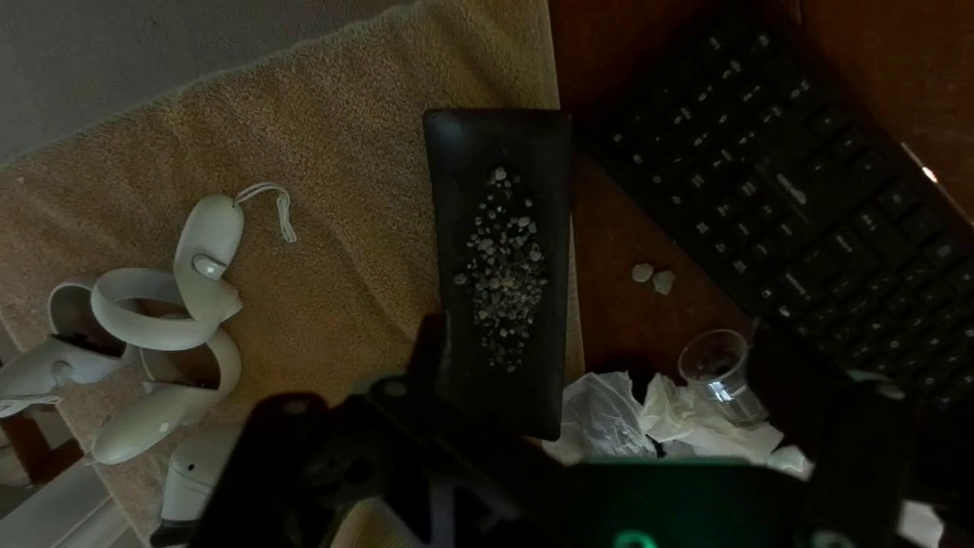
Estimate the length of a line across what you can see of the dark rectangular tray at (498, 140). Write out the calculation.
Physical size ≈ 10.0 cm
Edge pixels: (439, 273), (568, 273)
Size in pixels = 568 − 439 = 129 px
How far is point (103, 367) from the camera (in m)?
0.531
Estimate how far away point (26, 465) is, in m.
1.414
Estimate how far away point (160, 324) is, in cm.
43.3
